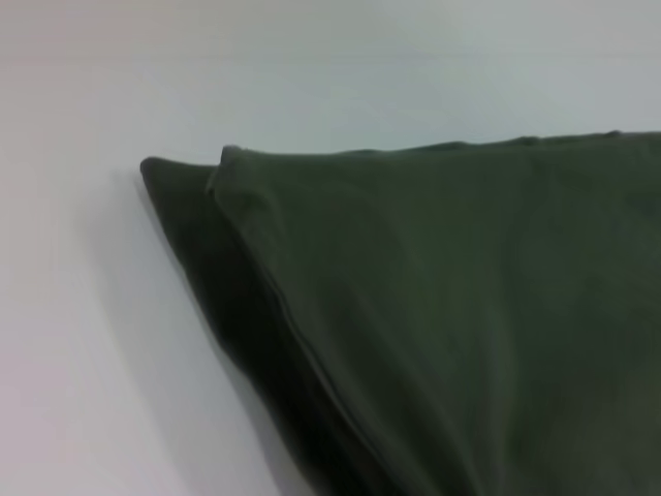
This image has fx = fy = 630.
Question: i need the depth for pixel 440,62
Reply in plain English.
Answer: The distance between the camera and pixel 440,62 comes out to 514 mm.

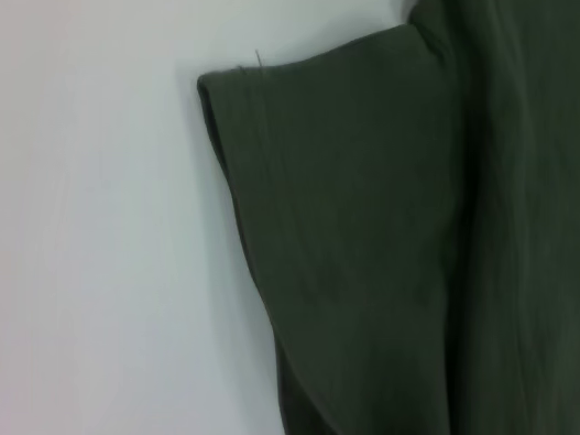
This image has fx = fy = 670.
Question: i need the depth for pixel 134,235
Reply in plain English.
Answer: The distance between the camera and pixel 134,235 comes out to 184 mm.

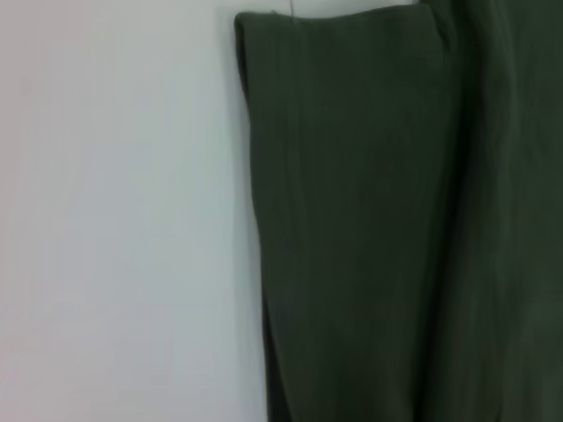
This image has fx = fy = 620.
Question: i need the depth for pixel 137,258
Reply in plain English.
Answer: The distance between the camera and pixel 137,258 comes out to 181 mm.

